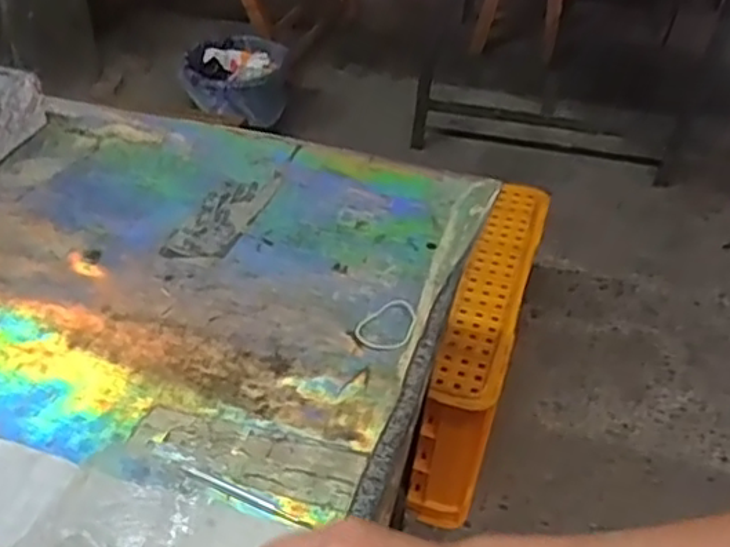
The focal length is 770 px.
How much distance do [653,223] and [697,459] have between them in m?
0.535

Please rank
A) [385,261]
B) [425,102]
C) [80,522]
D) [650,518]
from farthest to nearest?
[425,102] → [650,518] → [385,261] → [80,522]

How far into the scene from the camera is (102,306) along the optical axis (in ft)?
1.900

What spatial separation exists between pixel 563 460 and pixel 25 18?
130.2 centimetres

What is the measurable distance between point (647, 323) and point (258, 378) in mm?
956

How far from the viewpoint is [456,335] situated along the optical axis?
975mm

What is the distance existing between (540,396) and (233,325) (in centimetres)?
76.5

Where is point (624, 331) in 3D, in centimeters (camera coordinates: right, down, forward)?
(41.3, 9.7, 131.6)

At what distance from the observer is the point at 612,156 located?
1689 millimetres

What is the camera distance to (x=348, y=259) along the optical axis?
641 mm

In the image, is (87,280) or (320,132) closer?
(87,280)

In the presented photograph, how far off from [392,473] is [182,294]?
224 millimetres

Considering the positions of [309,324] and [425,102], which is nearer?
[309,324]

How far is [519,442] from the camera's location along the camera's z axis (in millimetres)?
1152

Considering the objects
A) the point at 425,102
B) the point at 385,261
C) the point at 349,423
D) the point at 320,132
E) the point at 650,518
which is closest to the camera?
the point at 349,423

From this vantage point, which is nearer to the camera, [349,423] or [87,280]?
[349,423]

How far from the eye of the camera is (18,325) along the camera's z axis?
0.555 meters

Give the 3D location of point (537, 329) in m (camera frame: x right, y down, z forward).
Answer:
(0.285, 0.098, 1.348)

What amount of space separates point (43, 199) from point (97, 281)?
0.138 meters

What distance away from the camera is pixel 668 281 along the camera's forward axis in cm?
141.1

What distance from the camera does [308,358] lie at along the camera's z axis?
55.5cm

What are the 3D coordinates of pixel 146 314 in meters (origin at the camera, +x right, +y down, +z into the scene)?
(-0.168, 0.031, 0.576)

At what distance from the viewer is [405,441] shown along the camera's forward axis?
0.497 meters
